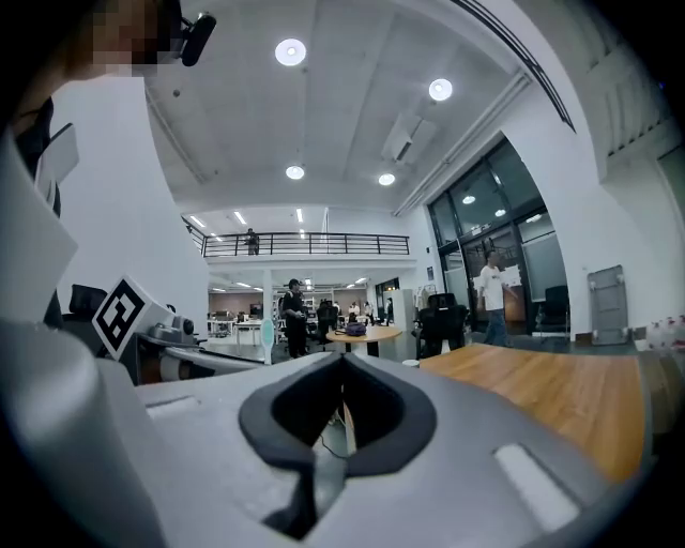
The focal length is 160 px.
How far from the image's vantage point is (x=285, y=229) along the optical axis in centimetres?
820.2

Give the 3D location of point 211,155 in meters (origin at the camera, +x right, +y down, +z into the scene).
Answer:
(-4.338, -3.861, 3.649)

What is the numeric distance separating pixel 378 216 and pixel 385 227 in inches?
21.57

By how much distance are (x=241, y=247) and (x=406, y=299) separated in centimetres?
643.5

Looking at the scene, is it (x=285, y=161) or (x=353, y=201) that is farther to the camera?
(x=353, y=201)

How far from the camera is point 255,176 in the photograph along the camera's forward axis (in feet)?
16.41

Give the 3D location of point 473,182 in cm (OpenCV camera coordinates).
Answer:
(365.1, -258.9, 347.6)

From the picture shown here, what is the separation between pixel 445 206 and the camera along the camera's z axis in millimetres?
4688

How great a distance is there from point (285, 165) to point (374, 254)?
4.44 m

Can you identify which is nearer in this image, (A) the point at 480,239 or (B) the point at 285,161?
(A) the point at 480,239

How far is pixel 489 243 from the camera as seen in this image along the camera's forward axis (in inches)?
128.05

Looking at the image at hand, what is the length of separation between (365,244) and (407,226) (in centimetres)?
204.7

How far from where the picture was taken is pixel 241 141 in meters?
3.58

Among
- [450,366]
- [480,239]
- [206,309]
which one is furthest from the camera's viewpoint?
[480,239]

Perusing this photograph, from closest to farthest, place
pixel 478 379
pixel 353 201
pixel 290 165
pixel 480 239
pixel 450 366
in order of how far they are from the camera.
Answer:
pixel 478 379, pixel 450 366, pixel 480 239, pixel 290 165, pixel 353 201

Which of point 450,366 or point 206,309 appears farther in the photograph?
point 206,309

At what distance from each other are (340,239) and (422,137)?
4067 millimetres

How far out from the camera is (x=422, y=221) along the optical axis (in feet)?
17.71

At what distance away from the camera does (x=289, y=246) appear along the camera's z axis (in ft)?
18.05

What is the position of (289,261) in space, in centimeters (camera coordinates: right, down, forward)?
(-172.9, -38.5, 492.4)

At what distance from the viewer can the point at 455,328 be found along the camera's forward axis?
1509mm

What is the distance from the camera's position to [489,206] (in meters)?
3.15

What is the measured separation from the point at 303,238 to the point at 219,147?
4171mm
